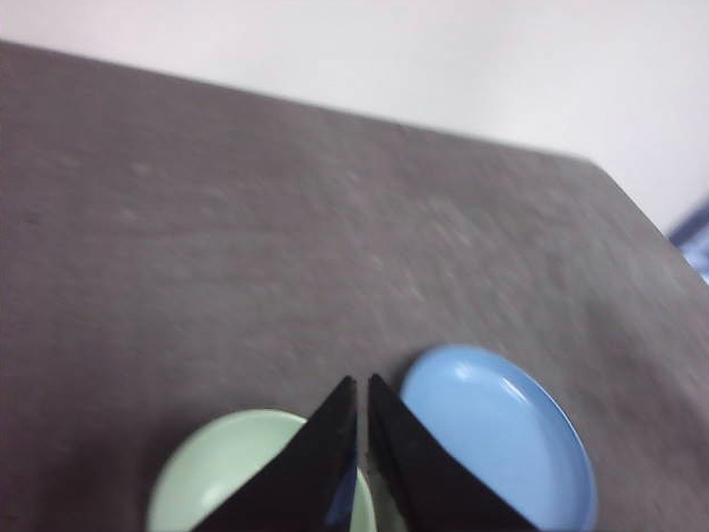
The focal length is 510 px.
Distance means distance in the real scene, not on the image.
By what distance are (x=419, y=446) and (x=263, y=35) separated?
687mm

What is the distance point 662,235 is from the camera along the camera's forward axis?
3.341ft

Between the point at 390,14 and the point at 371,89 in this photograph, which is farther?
the point at 371,89

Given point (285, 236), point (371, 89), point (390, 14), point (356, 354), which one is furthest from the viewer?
point (371, 89)

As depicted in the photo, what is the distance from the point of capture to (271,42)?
2.249 feet

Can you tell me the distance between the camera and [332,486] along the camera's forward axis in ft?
0.275

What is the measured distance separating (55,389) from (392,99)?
25.44 inches

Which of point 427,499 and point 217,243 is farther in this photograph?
point 217,243

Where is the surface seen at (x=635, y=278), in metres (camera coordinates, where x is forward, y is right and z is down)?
(0.839, 0.461, 0.020)

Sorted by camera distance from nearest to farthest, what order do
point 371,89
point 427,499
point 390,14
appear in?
point 427,499
point 390,14
point 371,89

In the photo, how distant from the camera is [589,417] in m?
0.565

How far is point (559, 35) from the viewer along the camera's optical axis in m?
0.832

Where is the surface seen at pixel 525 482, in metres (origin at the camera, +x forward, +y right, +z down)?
(0.460, 0.154, 0.195)

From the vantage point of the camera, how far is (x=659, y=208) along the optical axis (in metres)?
1.346

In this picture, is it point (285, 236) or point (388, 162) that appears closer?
point (285, 236)

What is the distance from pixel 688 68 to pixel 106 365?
113.3 cm

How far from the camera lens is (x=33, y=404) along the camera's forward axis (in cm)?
34.5

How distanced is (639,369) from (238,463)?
1.798 ft

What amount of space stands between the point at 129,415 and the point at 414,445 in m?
0.334

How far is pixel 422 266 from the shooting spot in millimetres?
624

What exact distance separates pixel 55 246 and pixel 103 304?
0.069 m

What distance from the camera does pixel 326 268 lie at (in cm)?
55.2

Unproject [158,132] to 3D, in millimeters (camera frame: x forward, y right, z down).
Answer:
(588, -222, -151)
